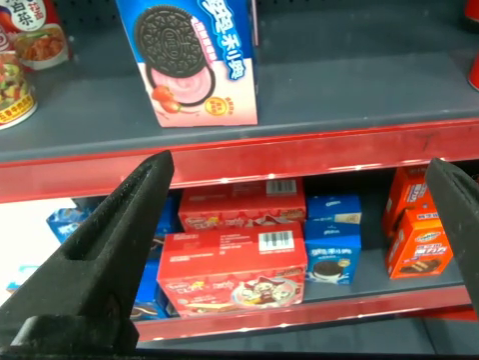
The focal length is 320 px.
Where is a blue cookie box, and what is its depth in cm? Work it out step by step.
Pixel: (336, 208)
Endpoints: (307, 209), (360, 209)
Apparent size = 360 − 307 = 53 px
Physical size ≈ 9.8 cm
Distance = focal length × physical size ÷ apparent size = 320 × 9.8 ÷ 53 = 59.2 cm
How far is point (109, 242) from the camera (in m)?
0.083
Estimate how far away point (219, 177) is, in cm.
33.5
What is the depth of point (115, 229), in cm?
8.7
